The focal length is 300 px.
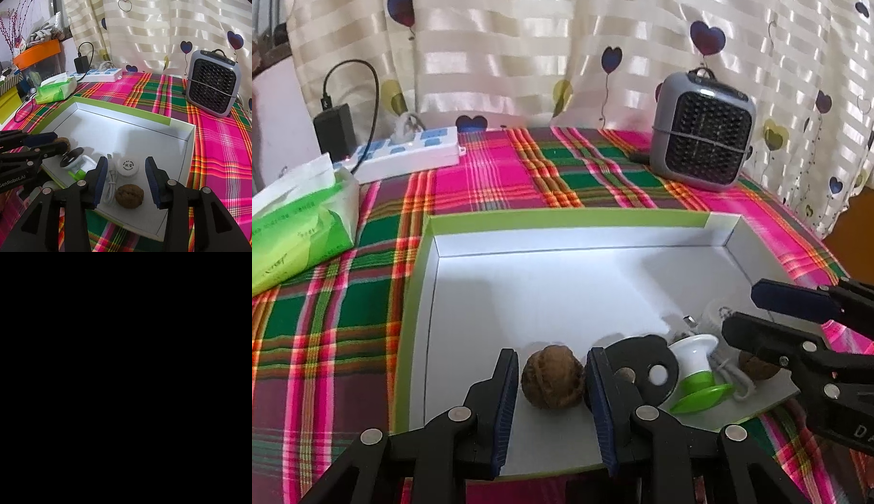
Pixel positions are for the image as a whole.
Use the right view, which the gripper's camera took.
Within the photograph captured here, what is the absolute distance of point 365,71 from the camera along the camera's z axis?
0.27 m

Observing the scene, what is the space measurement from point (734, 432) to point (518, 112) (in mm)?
442

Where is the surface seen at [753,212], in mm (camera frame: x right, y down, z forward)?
(239, -56, 313)

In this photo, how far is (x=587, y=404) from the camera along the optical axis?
124 millimetres

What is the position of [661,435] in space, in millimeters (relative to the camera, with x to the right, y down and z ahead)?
(27, 48, 64)

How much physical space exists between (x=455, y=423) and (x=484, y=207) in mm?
203

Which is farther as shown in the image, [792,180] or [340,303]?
[792,180]

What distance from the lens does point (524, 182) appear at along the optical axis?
0.944 ft

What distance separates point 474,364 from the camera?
0.14 metres

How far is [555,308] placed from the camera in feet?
0.56

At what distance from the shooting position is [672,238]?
0.723 ft

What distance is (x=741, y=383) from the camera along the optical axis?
13.5cm

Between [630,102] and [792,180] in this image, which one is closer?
[630,102]

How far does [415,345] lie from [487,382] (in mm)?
53

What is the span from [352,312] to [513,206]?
0.516 feet

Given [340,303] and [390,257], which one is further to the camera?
[390,257]

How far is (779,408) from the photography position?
0.418 ft

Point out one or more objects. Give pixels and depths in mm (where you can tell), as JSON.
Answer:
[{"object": "grey small heater", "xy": [703, 148], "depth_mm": 293}, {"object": "shallow white box", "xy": [552, 287], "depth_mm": 184}, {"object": "white power strip", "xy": [407, 153], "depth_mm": 281}, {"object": "black charger", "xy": [333, 126], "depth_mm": 238}, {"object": "cream striped curtain", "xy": [552, 38], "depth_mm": 330}, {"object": "green tissue pack", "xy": [290, 239]}]
